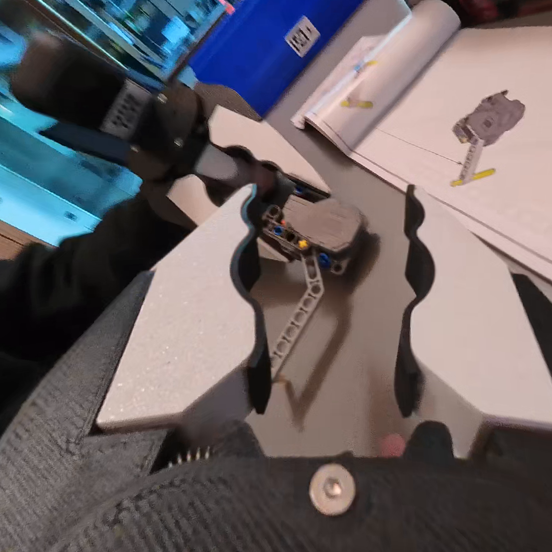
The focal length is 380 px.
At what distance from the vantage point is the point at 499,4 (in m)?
0.21

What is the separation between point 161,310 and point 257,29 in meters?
0.48

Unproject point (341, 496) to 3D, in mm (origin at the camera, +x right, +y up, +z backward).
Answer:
(10, -29, -56)

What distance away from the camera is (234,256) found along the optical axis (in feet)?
0.32

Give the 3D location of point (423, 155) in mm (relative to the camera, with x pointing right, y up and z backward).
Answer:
(92, 75, -219)

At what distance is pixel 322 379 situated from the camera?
204mm

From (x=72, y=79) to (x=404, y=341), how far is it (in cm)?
23.6

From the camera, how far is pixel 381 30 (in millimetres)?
367

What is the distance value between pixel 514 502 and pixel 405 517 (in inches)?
0.56

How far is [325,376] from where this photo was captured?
20.4 centimetres

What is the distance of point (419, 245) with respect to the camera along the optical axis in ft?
0.31

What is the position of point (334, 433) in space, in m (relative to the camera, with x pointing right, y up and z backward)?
(0.028, -0.069, -0.184)

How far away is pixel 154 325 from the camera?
84 mm

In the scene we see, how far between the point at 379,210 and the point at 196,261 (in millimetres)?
162

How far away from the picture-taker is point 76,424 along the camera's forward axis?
0.07m

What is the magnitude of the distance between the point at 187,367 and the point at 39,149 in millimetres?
6225

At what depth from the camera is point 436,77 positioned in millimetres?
244
